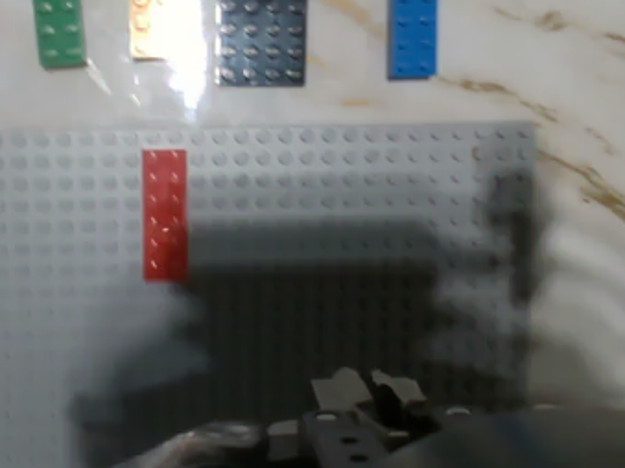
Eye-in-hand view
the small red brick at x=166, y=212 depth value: 31 cm
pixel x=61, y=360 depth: 31 cm
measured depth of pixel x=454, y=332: 33 cm
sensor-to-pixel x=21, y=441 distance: 32 cm
